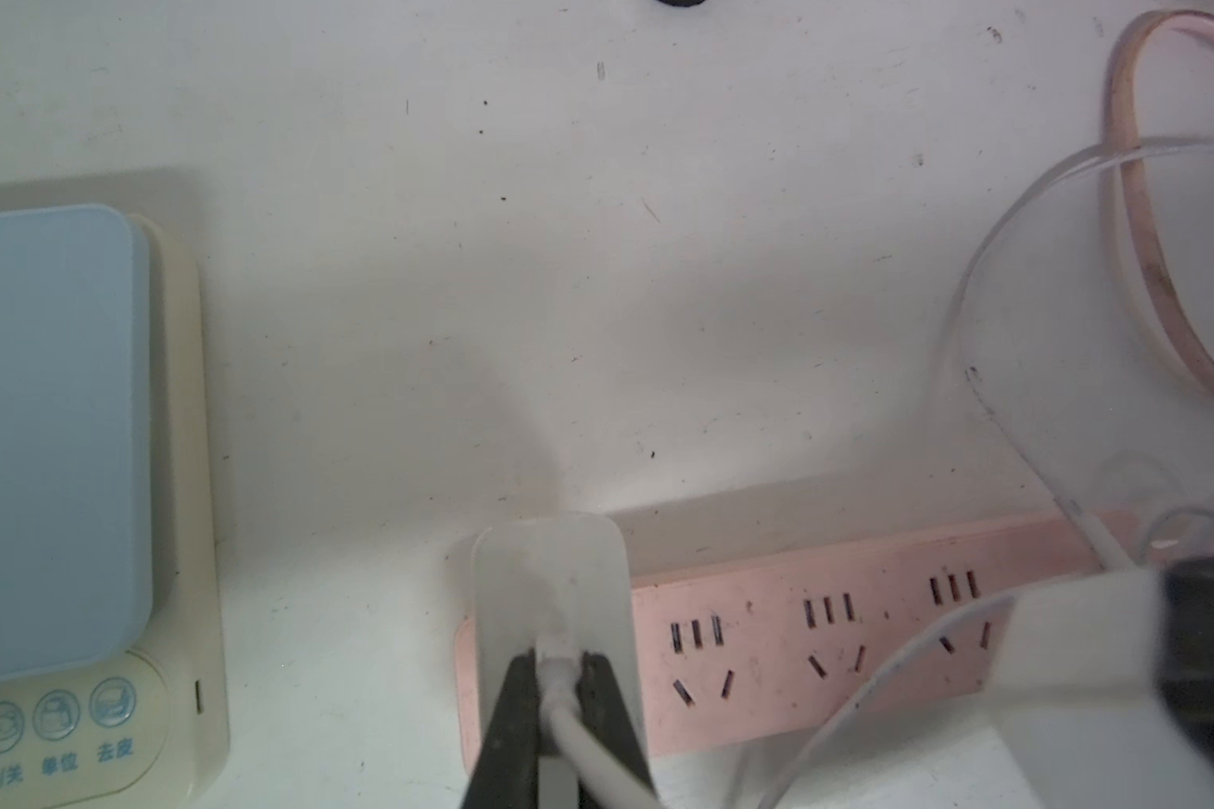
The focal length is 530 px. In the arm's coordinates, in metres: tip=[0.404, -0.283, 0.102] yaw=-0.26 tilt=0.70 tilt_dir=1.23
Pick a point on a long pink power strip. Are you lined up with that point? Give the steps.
Long pink power strip: at (838, 656)
Spot straight below the gripper: (563, 683)
Gap right in the picture: about 0.087 m
Gap up in the picture: about -0.012 m (measured in the arm's xy plane; from this camera angle, the point appears above the landing spot)
Picture right, in the arm's axes = (cos(yaw), sin(yaw)) = (cos(-0.26), sin(-0.26)) = (0.966, -0.257)
Picture up, in the arm's axes = (-sin(yaw), cos(yaw)) = (0.257, 0.966)
Move = gap right * picture right + gap up * picture up = 0.087 * (0.966, -0.257) + (-0.012) * (0.257, 0.966) = (0.081, -0.034) m
New position = tip + move = (0.404, -0.283) + (0.081, -0.034) = (0.485, -0.317) m
Distance to move = sqrt(0.081^2 + (-0.034)^2) = 0.088 m
Lined up (within 0.02 m)? 0.088 >= 0.02, so no
